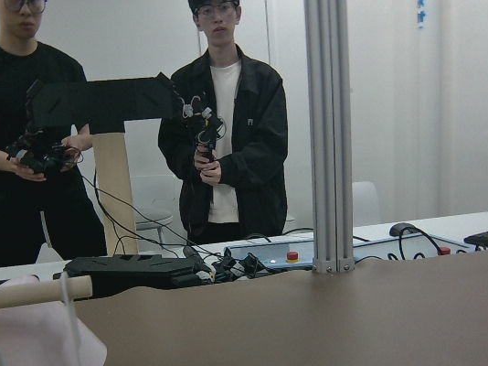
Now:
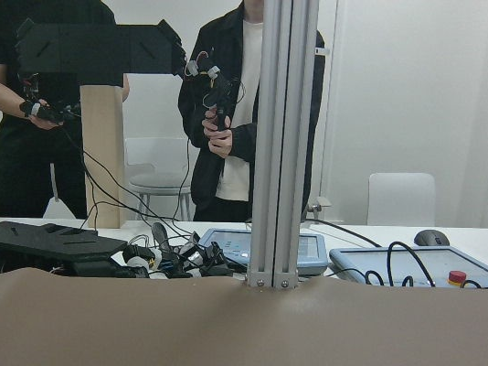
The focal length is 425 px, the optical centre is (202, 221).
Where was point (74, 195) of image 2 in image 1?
[68, 237]
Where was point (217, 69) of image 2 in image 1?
[209, 110]
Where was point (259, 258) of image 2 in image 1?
[325, 249]
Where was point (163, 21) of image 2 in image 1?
[160, 73]
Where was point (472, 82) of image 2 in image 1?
[387, 101]
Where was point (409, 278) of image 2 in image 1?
[420, 254]
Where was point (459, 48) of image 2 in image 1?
[373, 74]
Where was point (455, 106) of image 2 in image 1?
[377, 122]
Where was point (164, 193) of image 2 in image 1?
[141, 228]
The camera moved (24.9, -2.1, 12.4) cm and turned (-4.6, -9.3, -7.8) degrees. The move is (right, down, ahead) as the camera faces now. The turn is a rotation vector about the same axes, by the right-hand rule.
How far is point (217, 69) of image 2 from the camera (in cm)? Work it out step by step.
In image 1: (209, 110)
Lens distortion: small
With the camera's turn undone = (209, 110) rotated by (4.6, 9.3, 7.8) degrees = (298, 77)
Parallax in x = 298 − 217 = 81 px
Pixels from centre = 298 − 202 = 96 px
Depth = (focal length × move right − pixels from centre × move ahead) ÷ parallax = (425 × 24.9 − 96 × 12.4) ÷ 81 = (10582.5 − 1190.4) ÷ 81 = 9392.1 ÷ 81 = 116.0 cm
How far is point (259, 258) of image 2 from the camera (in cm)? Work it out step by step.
In image 1: (325, 249)
Lens distortion: small
With the camera's turn undone = (325, 249) rotated by (4.6, 9.3, 7.8) degrees = (400, 238)
Parallax in x = 400 − 259 = 141 px
Pixels from centre = 400 − 202 = 198 px
Depth = (focal length × move right − pixels from centre × move ahead) ÷ parallax = (425 × 24.9 − 198 × 12.4) ÷ 141 = (10582.5 − 2455.2) ÷ 141 = 8127.3 ÷ 141 = 57.6 cm
